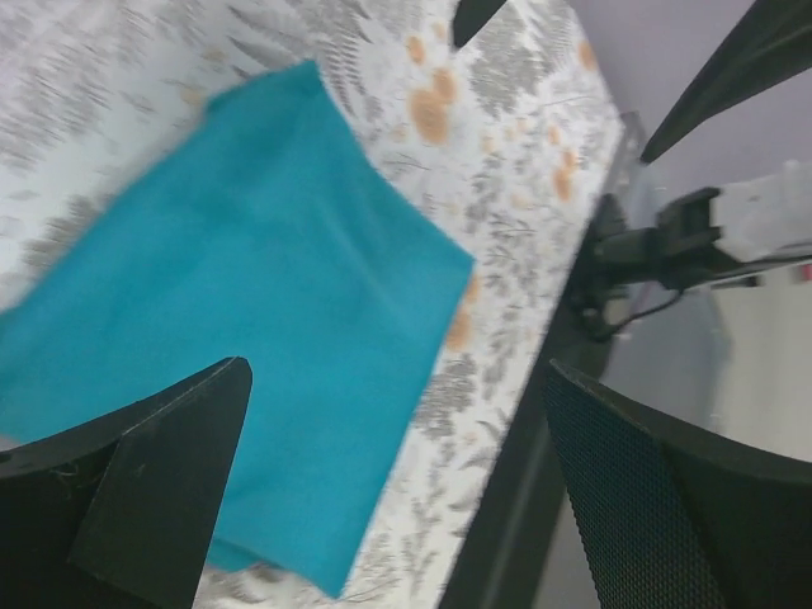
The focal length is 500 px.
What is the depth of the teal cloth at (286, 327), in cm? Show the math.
Physical size ≈ 21.3 cm
Edge pixels: (103, 215), (414, 406)
Size in the image = √((414 - 103)² + (406 - 215)²) = 365 px
Depth = focal length · physical size / size in the image = 500 · 21.3 / 365 = 29.2 cm
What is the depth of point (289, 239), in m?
0.279
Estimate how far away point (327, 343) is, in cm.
29.4
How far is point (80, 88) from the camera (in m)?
0.230
